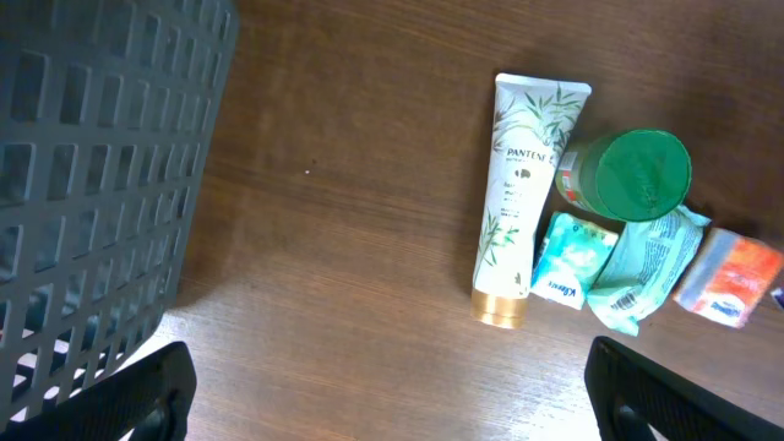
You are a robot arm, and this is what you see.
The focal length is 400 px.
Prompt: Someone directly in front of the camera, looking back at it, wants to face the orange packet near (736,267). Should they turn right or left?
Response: left

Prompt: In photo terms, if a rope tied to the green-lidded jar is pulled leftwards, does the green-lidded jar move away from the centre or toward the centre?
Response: toward the centre

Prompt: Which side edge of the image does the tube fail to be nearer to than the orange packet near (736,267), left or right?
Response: right

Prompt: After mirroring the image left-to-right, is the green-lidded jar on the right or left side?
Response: left

